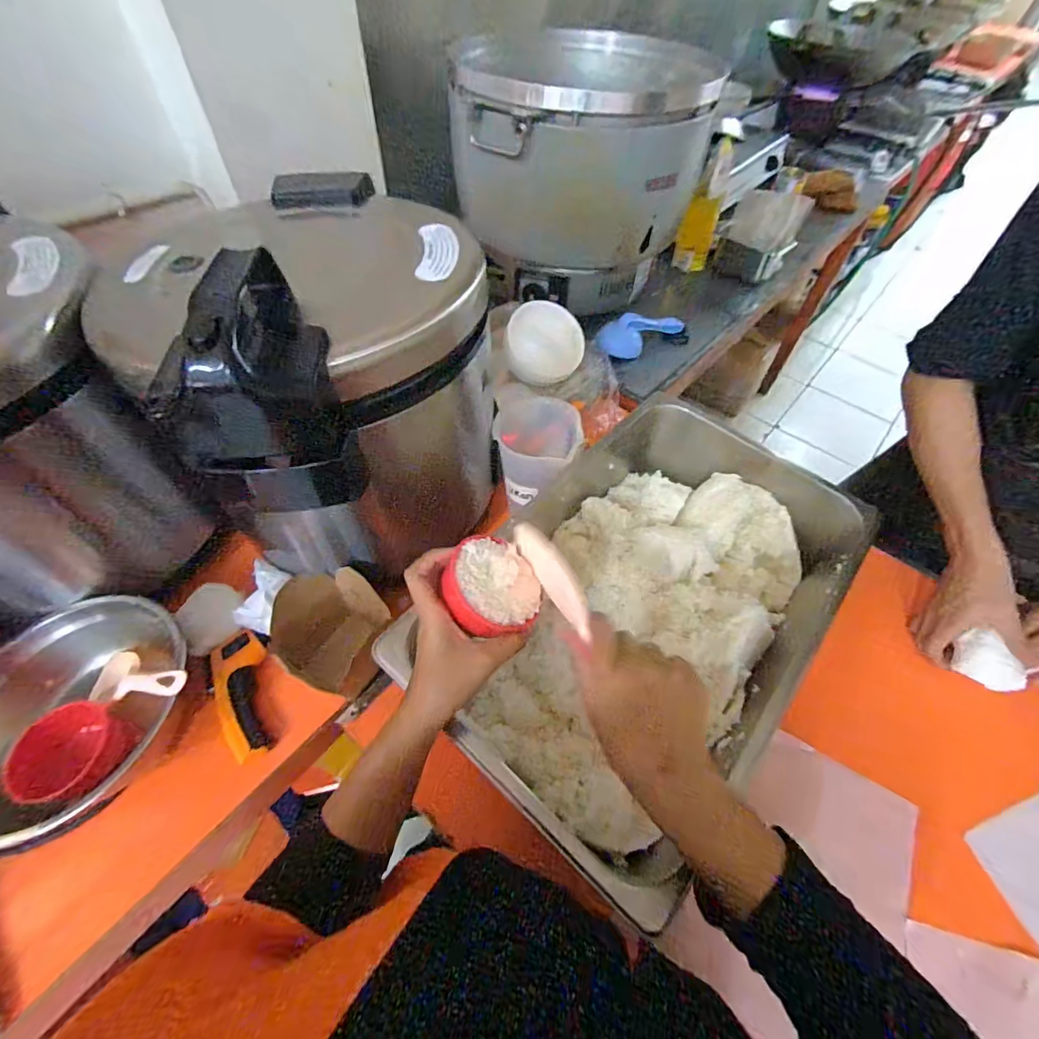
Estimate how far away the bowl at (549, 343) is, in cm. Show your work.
Endpoints: (544, 300), (544, 387)
Real size ≈ 14.3 cm
Size in the image = 387 − 300 = 87 px
Focal length ≈ 470 px
Depth = focal length × real size ÷ size in the image = 470 × 14.3 ÷ 87 = 77.3 cm
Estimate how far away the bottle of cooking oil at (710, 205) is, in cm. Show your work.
Endpoints: (730, 117), (685, 272)
Real size ≈ 36.9 cm
Size in the image = √((730 − 685)² + (272 − 117)²) = 161 px
Depth = focal length × real size ÷ size in the image = 470 × 36.9 ÷ 161 = 107.7 cm
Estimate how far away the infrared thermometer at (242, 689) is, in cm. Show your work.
Endpoints: (237, 634), (244, 759)
Real size ≈ 14.6 cm
Size in the image = √((244 − 237)² + (759 − 634)²) = 125 px
Depth = focal length × real size ÷ size in the image = 470 × 14.6 ÷ 125 = 54.9 cm
